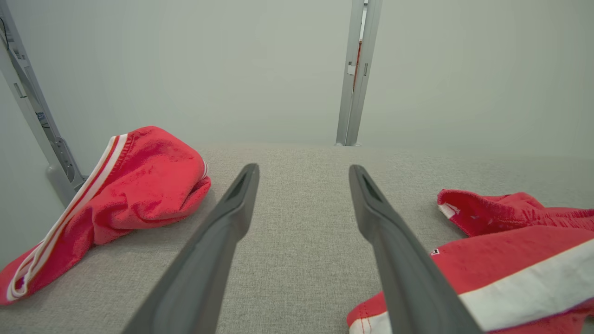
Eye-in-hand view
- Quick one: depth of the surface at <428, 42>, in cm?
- 63 cm.
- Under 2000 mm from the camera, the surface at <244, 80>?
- Yes.
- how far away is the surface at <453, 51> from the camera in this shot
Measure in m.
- 0.64 m.
